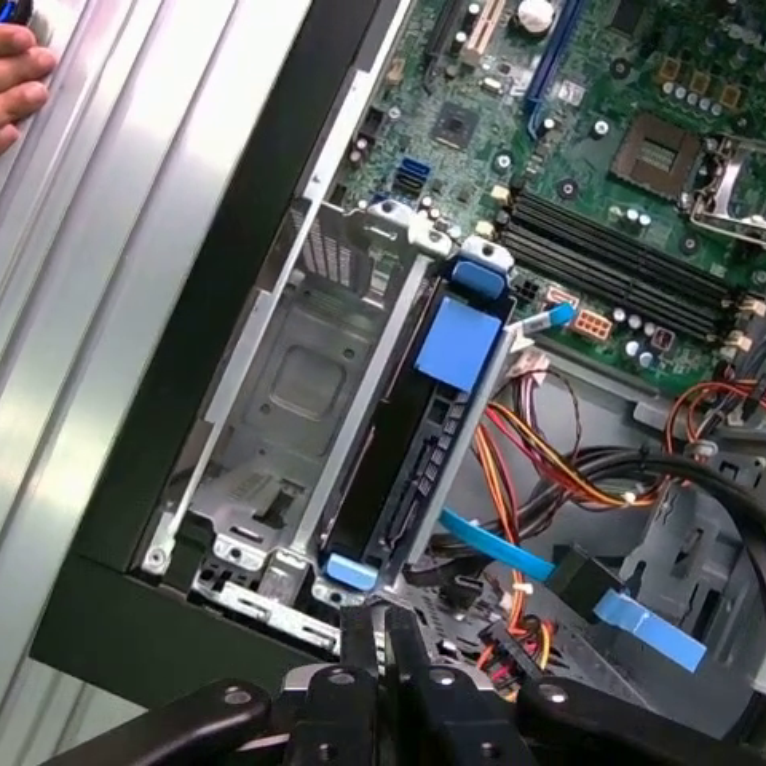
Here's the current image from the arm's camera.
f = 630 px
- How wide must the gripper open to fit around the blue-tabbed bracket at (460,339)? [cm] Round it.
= 2
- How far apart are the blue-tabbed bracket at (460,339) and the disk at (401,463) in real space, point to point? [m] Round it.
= 0.05
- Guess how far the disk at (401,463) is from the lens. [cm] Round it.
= 21
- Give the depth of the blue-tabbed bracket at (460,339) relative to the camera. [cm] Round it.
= 21
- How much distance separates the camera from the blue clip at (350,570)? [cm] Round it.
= 20
